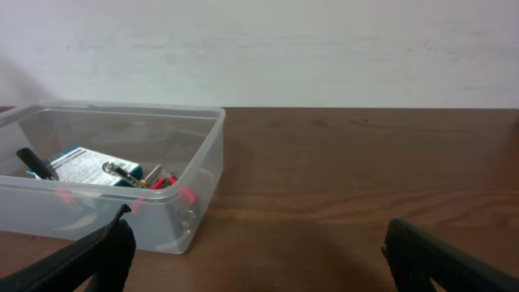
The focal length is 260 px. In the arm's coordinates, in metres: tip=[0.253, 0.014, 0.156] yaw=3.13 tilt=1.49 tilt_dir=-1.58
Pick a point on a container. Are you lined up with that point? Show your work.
Container: pixel (166, 135)
Spot straight below the gripper: below the picture
Offset right in the picture ≈ -0.146 m
Offset up in the picture ≈ 0.293 m
Picture right, in the arm's axes = (cos(yaw), sin(yaw)) = (cos(3.13), sin(3.13)) = (-1.000, 0.012)
Picture up, in the arm's axes = (-sin(yaw), cos(yaw)) = (-0.012, -1.000)
Move = offset right × picture right + offset up × picture up = -0.146 × (-1.000, 0.012) + 0.293 × (-0.012, -1.000) = (0.142, -0.295) m
Goal = tip + move = (0.253, 0.014) + (0.142, -0.295) = (0.395, -0.281) m
Length of the move = √(0.142² + (-0.295)²) = 0.327 m
Lined up (within 0.02 m)? 0.327 ≥ 0.02, so no
